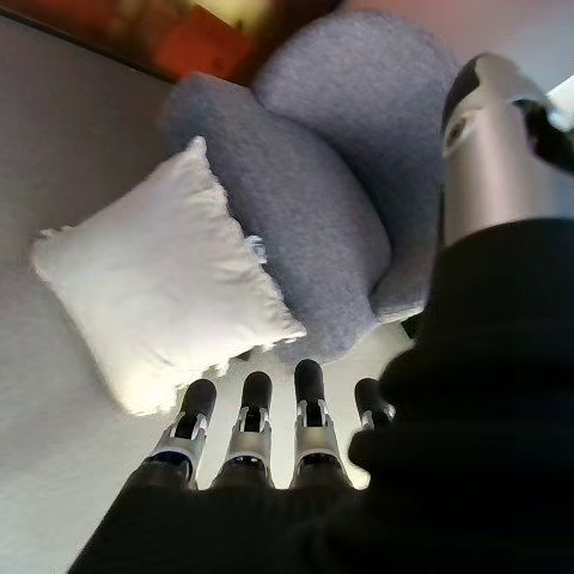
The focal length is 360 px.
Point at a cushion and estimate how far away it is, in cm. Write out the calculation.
Position in the image: (163, 289)
Edges: (118, 201), (207, 367)
Size in pixels = √((207 - 118)² + (367 - 201)²) = 188 px
Real size ≈ 32.7 cm
Depth = focal length · real size / size in pixels = 360 · 32.7 / 188 = 62.6 cm
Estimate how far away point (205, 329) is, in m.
0.577
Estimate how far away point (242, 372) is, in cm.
92.5
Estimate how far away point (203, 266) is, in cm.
56.8
